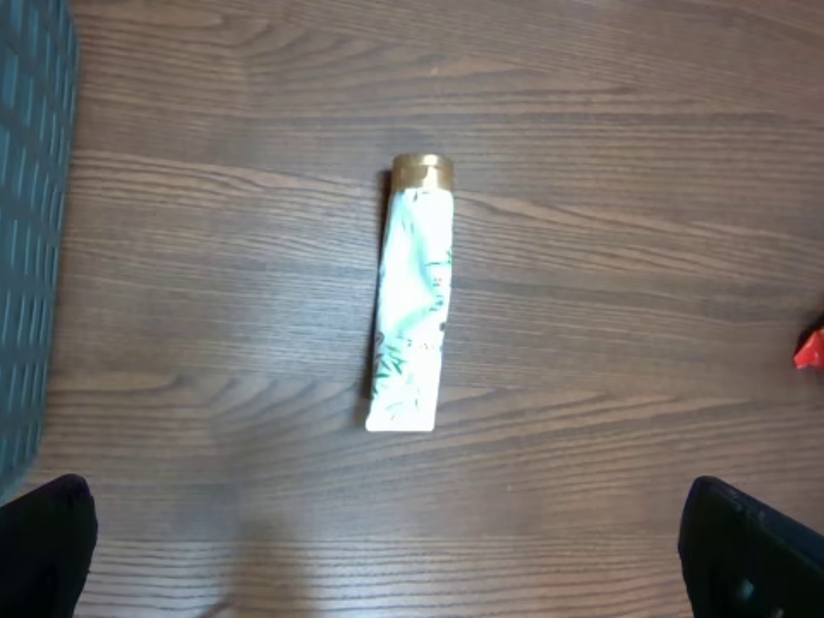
Operator check: the white tube left or right of TCP? Right.
Is the white tube beyond where the jaws end up after a 70 centimeters advance along their pointing direction? No.
